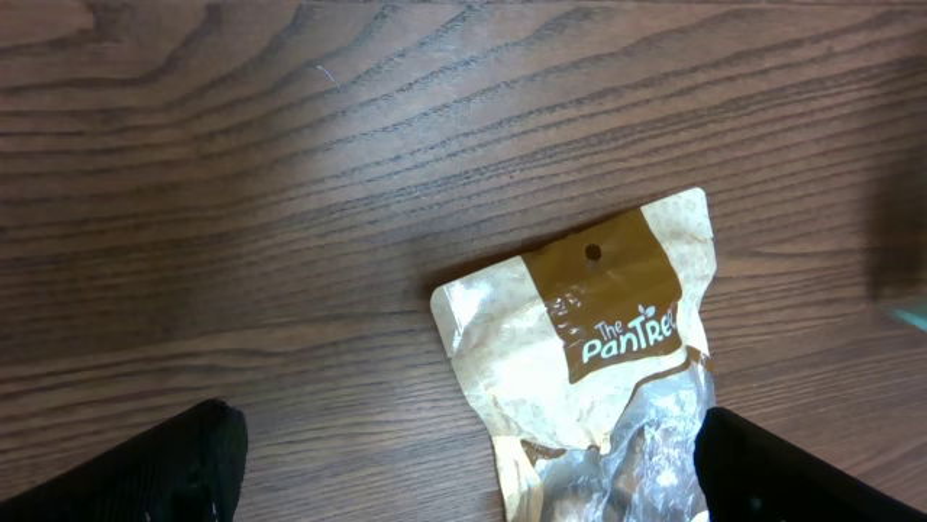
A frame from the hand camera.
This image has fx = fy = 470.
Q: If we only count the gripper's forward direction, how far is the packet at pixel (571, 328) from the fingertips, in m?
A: Something like 0.090 m.
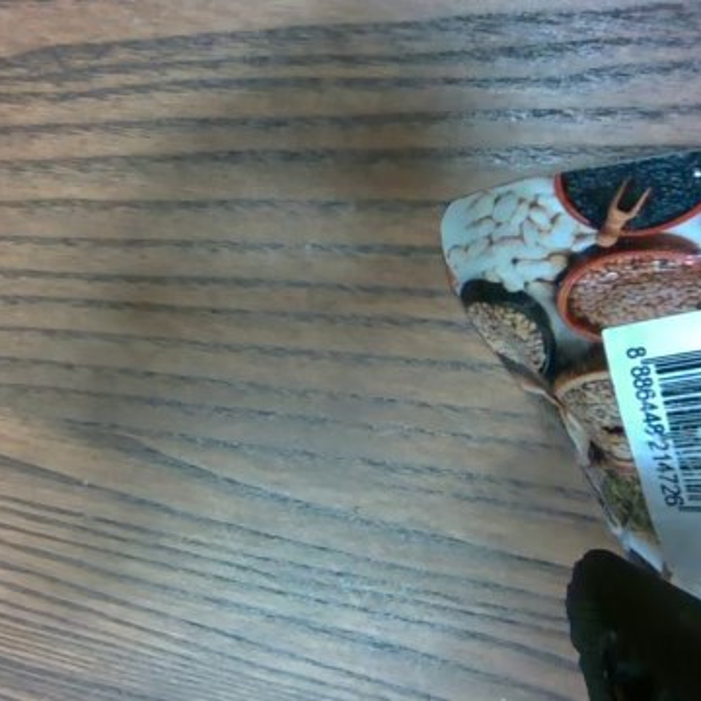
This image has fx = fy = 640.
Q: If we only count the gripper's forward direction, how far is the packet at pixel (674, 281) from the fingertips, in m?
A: Something like 0.016 m.
